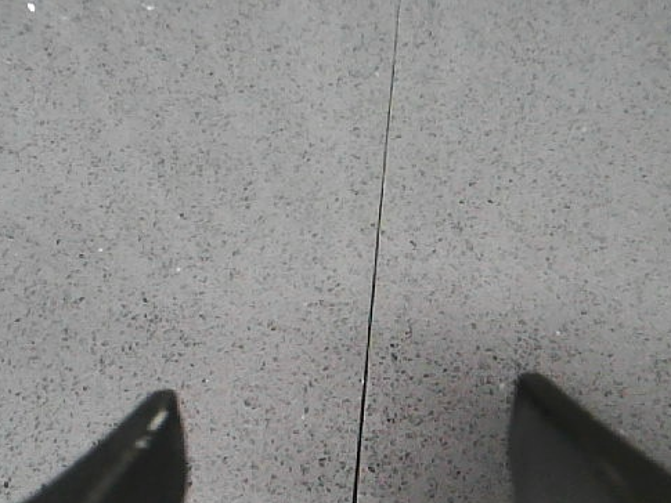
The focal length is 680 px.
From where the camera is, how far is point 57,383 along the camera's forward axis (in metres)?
0.349

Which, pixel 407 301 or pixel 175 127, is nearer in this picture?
pixel 407 301

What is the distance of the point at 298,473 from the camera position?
329mm

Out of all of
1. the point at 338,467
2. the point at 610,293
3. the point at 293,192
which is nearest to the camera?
the point at 338,467

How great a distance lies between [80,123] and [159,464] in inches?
13.77

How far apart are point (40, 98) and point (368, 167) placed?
202 millimetres

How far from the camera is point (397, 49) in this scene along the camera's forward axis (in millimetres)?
418

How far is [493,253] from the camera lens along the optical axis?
36.7cm

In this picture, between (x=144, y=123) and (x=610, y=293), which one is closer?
(x=610, y=293)

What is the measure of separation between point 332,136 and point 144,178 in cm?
11.1

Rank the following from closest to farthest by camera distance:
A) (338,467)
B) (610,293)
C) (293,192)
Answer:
(338,467) < (610,293) < (293,192)

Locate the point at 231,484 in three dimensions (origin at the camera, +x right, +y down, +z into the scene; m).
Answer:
(-0.050, 0.111, 0.328)

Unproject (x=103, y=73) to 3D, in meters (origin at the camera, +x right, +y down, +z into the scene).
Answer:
(-0.142, -0.108, 0.419)

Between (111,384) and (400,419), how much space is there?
0.147 meters

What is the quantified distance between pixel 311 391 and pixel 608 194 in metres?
0.195

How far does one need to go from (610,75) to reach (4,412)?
0.382 meters

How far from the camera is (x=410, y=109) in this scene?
0.402m

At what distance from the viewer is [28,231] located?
1.250 feet

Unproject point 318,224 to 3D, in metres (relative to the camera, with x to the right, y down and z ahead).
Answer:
(-0.009, -0.015, 0.376)

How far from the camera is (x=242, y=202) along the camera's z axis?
38.3 centimetres

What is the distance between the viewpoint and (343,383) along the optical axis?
34.4 cm

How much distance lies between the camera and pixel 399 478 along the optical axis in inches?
12.84

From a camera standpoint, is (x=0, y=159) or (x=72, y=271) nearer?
(x=72, y=271)
